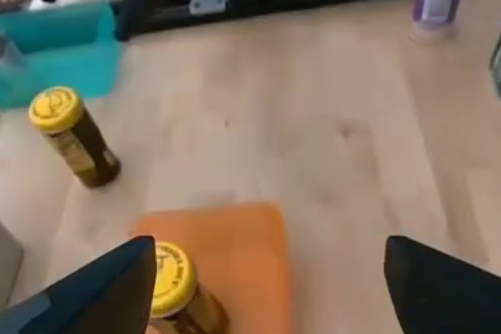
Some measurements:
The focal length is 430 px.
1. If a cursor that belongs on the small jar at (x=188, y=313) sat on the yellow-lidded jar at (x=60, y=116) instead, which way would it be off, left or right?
left
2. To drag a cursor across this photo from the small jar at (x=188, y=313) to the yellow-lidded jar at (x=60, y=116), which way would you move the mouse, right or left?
left
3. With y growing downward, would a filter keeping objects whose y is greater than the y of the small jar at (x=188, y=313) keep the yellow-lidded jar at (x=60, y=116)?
no
